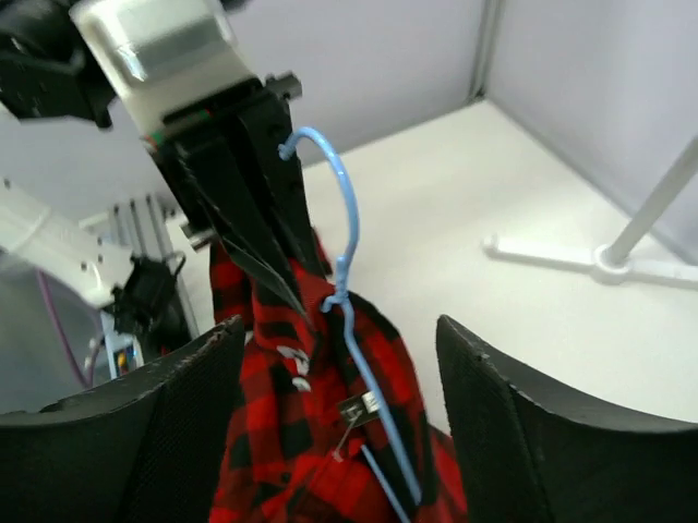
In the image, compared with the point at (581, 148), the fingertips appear lower.
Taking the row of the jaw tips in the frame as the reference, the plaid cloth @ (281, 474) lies below it.
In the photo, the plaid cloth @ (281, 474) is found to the left of the gripper.
